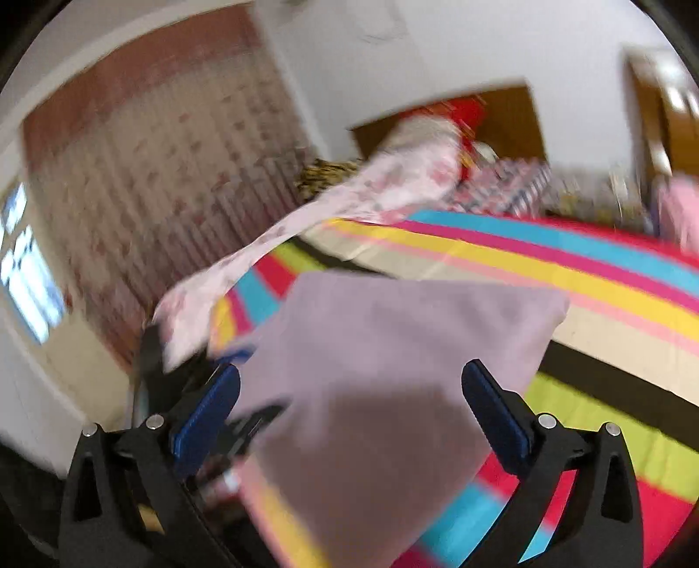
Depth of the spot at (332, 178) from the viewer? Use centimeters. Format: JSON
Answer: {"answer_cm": 201.2}
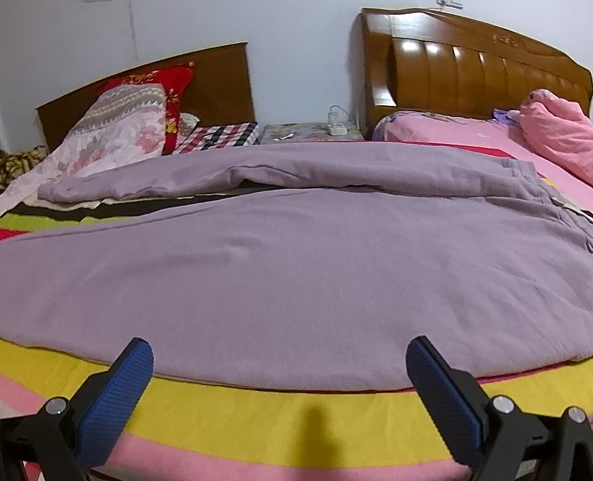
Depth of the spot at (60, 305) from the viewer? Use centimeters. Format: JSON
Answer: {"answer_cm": 22.6}
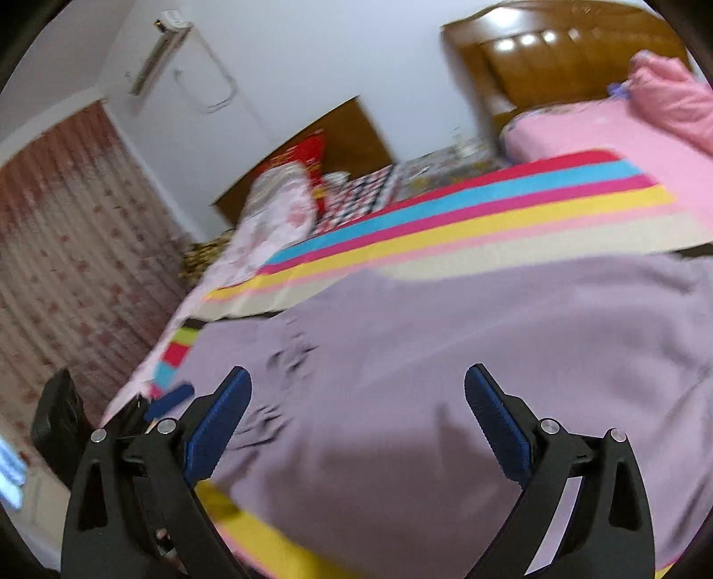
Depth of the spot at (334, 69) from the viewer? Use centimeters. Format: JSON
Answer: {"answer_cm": 116.5}
